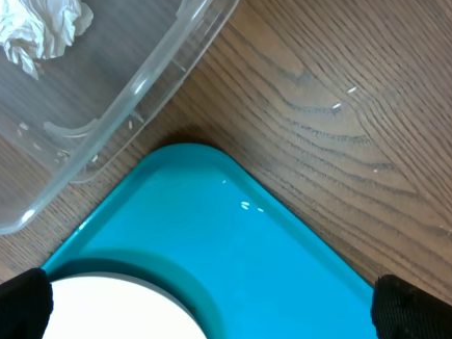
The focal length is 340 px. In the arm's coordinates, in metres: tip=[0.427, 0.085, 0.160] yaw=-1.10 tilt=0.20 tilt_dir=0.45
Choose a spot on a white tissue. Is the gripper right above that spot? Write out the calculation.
White tissue: at (30, 12)
Spot straight below the gripper: (212, 159)
Gap right in the image ≈ -0.102 m
Gap up in the image ≈ 0.092 m
Image right, in the arm's axes = (cos(yaw), sin(yaw)) = (cos(-1.10), sin(-1.10)) = (0.454, -0.891)
Image up, in the arm's axes = (-sin(yaw), cos(yaw)) = (0.891, 0.454)
Move = gap right * image right + gap up * image up = -0.102 * (0.454, -0.891) + 0.092 * (0.891, 0.454) = (0.036, 0.133) m
New position = tip + move = (0.427, 0.085) + (0.036, 0.133) = (0.463, 0.218) m
Length of the move = sqrt(0.036^2 + 0.133^2) = 0.138 m
Lined up (within 0.02 m)? 0.138 >= 0.02, so no
